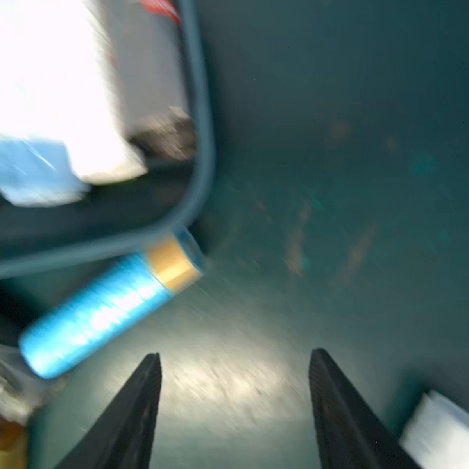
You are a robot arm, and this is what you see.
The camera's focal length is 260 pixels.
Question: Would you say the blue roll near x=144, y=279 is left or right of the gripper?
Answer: Left

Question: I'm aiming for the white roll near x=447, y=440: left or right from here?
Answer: Right

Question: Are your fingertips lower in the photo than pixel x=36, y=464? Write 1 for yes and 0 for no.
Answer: 0

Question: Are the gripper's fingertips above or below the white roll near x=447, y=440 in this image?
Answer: Above

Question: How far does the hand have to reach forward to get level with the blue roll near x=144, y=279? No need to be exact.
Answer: 4 inches

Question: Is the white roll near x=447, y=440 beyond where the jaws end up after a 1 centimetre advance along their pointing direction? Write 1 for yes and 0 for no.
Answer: 1

